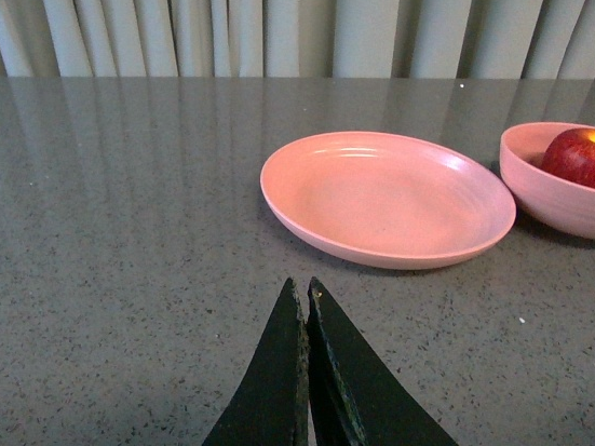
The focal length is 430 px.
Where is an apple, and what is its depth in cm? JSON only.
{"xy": [572, 154], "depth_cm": 32.6}
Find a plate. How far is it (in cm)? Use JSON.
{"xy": [382, 200], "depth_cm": 36.5}
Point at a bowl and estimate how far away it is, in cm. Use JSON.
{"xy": [565, 205], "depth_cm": 29.4}
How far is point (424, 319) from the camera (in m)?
0.258
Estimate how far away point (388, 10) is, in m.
0.647
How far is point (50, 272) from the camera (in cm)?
29.2
